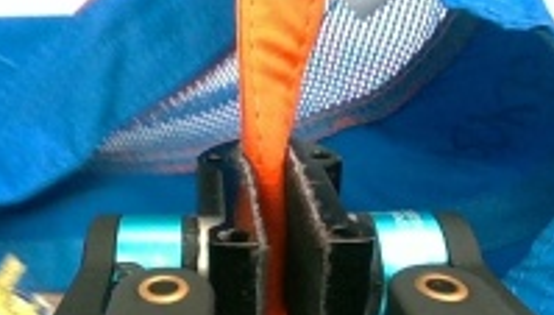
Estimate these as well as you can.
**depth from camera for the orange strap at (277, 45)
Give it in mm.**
112 mm.

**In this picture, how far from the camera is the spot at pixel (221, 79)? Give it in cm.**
It's 16.2 cm away.

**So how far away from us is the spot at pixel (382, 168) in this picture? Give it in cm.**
17.2 cm from the camera.

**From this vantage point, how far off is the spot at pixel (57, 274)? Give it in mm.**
Estimated at 152 mm.

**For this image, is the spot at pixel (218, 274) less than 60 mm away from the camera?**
No

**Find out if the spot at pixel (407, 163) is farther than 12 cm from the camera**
Yes

